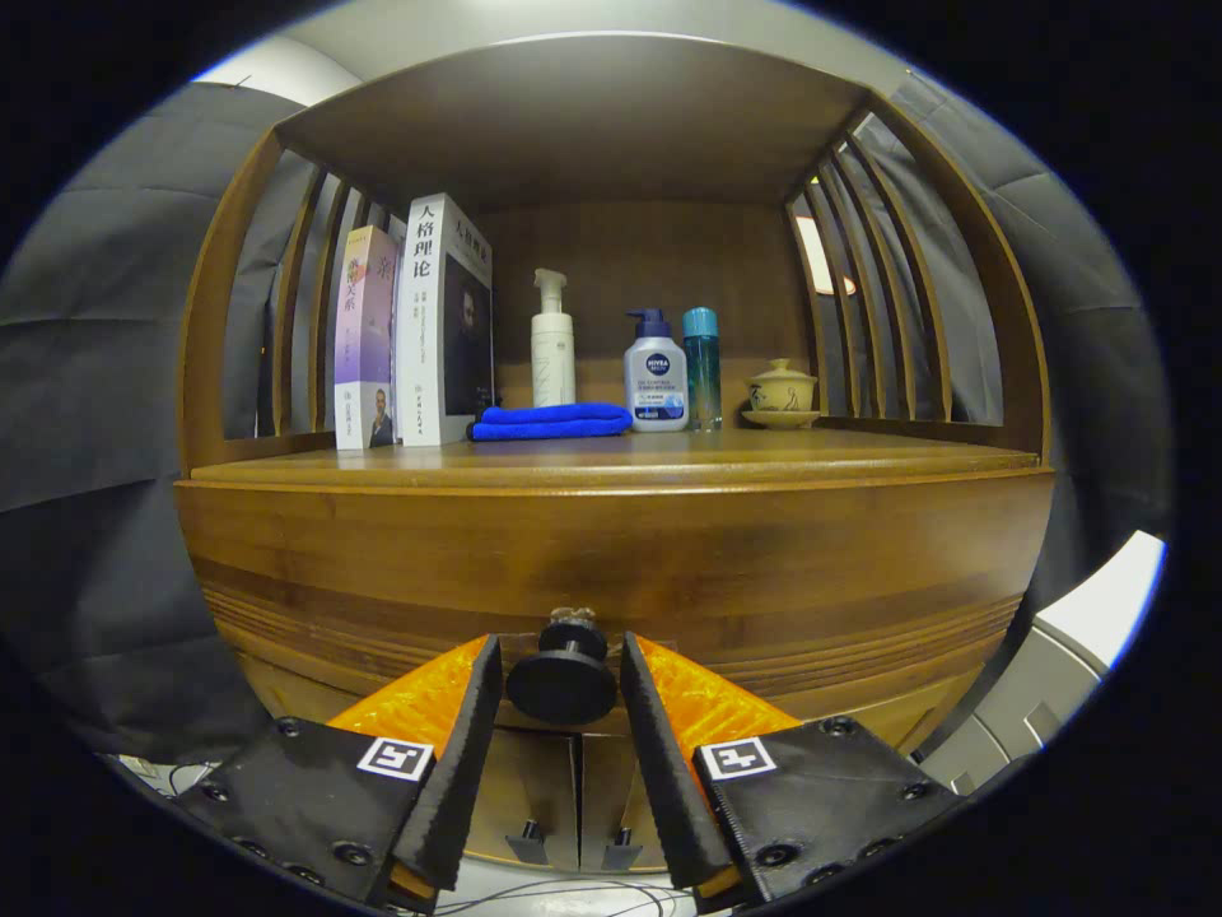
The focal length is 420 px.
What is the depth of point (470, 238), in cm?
36.2
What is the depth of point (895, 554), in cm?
14.5
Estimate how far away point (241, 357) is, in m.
0.630
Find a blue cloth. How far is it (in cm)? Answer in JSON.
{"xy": [563, 422], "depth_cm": 35.1}
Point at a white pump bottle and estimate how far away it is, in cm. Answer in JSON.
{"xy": [551, 322], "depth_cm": 39.1}
